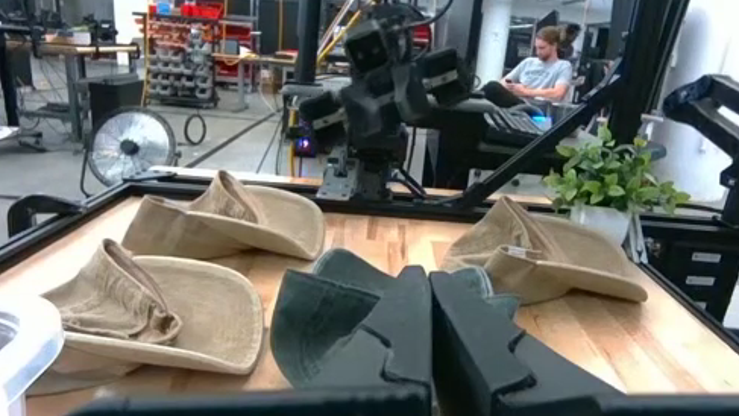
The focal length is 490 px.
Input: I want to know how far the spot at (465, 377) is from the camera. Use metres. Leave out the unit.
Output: 0.07
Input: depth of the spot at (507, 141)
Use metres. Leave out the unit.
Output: 0.75
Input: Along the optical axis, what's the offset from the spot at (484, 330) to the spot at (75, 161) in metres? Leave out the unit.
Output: 2.95
